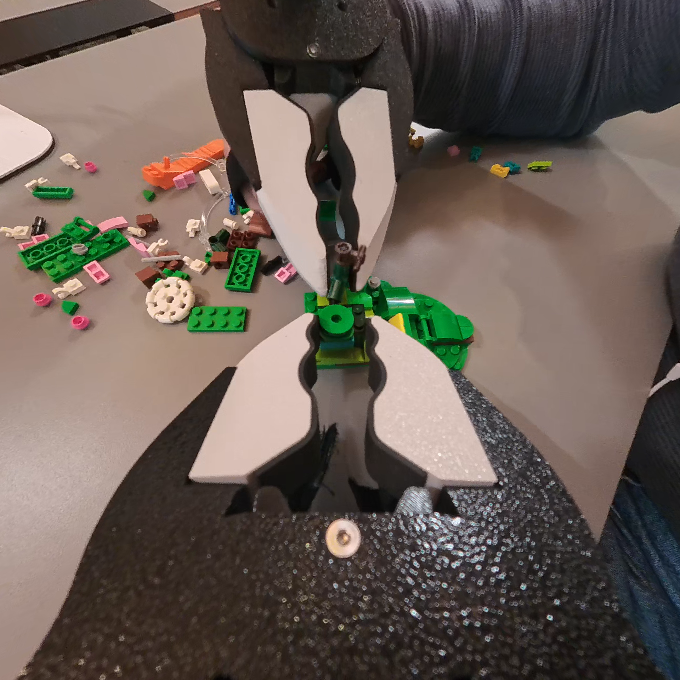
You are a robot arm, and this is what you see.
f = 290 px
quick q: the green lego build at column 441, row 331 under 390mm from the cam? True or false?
true
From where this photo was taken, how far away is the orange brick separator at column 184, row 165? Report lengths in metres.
around 0.221m
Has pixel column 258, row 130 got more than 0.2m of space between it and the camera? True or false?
false
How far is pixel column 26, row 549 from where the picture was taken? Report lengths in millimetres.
around 119mm
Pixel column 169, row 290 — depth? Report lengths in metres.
around 0.170m
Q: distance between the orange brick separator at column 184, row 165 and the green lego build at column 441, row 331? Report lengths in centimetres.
around 22.8cm
